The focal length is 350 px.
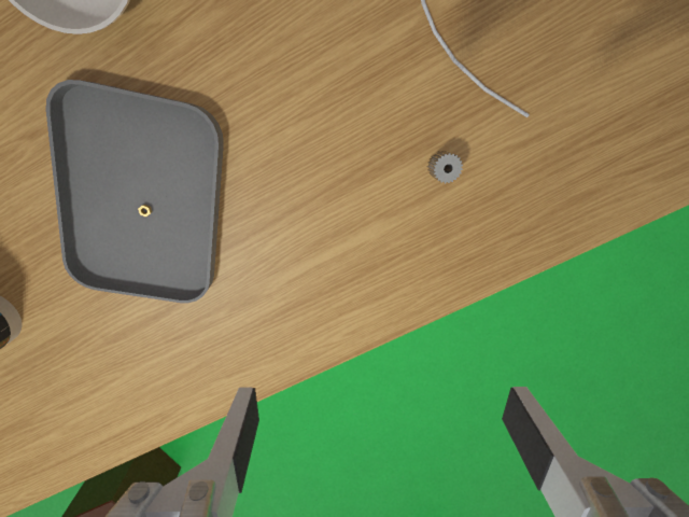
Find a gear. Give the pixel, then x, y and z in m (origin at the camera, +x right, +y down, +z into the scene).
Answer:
[450,169], at (0.098, -0.082, 0.319)

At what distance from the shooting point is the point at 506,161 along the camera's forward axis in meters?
0.336

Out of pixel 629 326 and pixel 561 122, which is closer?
pixel 561 122

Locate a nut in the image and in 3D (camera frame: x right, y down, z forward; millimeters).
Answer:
(144, 213), at (-192, -43, 333)

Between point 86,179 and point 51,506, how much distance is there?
2159 mm

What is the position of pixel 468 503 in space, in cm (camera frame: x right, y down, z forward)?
(64.0, 126.0, 178.2)

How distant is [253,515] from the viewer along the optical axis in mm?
1740

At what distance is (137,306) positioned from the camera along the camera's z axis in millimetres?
379

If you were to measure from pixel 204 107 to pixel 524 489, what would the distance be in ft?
7.262

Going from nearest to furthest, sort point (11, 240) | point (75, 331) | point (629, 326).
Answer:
point (11, 240), point (75, 331), point (629, 326)

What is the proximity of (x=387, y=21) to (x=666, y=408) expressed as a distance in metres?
2.123

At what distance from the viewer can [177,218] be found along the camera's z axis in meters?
0.339

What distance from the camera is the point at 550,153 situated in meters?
0.335

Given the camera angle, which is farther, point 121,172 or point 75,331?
point 75,331

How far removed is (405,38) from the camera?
0.957 feet

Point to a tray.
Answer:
[128,172]

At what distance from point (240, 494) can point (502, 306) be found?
1.506 meters

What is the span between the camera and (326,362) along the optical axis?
1.379 ft

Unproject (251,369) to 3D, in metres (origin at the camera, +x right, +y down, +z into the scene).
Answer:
(-0.113, 0.135, 0.419)

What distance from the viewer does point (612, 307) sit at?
53.08 inches
